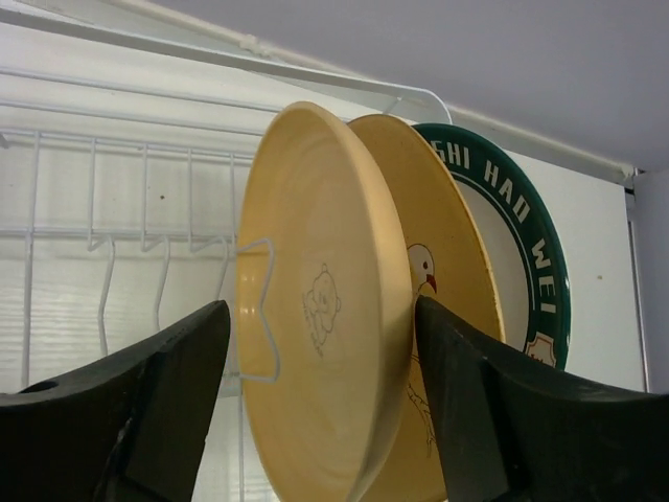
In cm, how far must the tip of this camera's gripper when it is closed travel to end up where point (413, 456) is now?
7.6

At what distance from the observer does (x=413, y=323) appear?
0.138 metres

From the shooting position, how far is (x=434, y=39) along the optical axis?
35.2 cm

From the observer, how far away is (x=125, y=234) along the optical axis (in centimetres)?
28.3

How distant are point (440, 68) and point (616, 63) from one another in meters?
0.157

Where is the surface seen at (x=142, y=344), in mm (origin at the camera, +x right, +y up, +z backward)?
(-47, -22, -100)

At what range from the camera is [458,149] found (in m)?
0.210

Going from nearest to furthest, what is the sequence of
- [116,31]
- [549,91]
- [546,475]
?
[546,475]
[116,31]
[549,91]

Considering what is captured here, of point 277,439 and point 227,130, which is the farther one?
point 227,130

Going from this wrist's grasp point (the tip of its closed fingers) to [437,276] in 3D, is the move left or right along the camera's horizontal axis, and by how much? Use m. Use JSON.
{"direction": "right", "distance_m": 0.045}

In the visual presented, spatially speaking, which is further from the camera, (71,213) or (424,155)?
(71,213)

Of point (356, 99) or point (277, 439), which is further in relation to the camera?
point (356, 99)

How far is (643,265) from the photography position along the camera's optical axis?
0.557m

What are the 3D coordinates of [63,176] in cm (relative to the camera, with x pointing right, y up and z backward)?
(-18.3, 5.2, -27.4)

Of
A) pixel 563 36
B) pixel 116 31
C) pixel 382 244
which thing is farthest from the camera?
pixel 563 36

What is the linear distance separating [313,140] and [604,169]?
51.1cm

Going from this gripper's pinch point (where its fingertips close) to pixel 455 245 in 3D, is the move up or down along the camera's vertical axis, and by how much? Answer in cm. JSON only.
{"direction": "up", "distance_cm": 2.3}

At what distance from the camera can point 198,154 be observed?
315mm

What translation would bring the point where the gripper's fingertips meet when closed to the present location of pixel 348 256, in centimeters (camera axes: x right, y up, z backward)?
(1.0, 1.8, -1.7)

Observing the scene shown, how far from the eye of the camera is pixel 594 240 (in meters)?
0.495

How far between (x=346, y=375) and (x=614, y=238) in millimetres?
494

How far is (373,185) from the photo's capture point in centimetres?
14.7

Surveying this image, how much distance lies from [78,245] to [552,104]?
0.461m

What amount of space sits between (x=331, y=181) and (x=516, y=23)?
0.861 ft

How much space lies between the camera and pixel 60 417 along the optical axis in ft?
0.194

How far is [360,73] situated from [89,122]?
24.1 cm

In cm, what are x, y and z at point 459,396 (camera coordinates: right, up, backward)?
(3.0, -3.5, -10.1)
